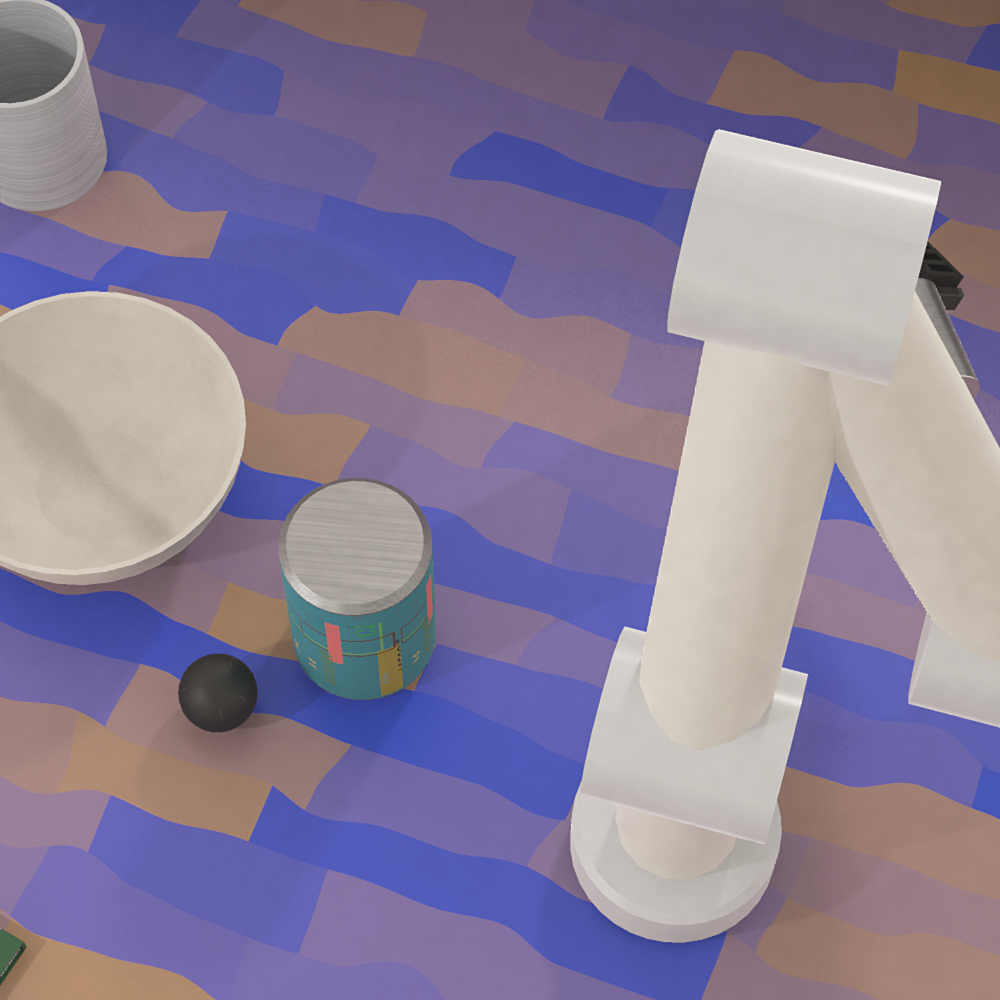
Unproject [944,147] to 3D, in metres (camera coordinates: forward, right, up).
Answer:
(1.428, 0.257, 0.204)

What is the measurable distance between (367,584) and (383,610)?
15 mm

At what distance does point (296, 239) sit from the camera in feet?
4.579

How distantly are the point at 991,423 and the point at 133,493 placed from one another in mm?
465

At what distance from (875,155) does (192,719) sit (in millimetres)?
519

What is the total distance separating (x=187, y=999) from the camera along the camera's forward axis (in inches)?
46.87

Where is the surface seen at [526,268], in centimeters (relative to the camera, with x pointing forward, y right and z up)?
(138.7, 1.5, 13.0)

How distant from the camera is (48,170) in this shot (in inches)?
54.05

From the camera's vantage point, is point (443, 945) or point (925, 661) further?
point (443, 945)

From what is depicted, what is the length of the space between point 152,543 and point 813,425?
0.470 m

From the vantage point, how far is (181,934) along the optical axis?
47.46 inches

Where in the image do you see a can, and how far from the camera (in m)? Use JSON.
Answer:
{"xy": [359, 587], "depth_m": 1.172}

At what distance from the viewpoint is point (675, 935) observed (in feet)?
3.910

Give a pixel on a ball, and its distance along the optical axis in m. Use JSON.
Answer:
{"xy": [217, 692], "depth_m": 1.224}

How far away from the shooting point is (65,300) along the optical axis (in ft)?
4.266

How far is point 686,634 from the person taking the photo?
1.022 m

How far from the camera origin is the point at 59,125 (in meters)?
1.346

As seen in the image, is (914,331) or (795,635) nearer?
(914,331)
